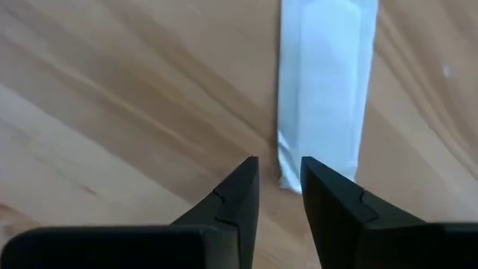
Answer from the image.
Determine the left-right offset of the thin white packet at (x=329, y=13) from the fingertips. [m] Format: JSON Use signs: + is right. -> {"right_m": 0.018}
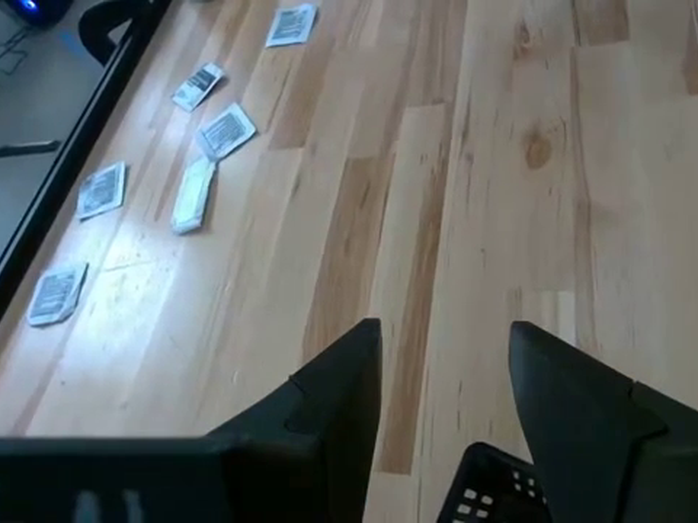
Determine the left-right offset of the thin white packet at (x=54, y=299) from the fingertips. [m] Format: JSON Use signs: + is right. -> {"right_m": -0.324}
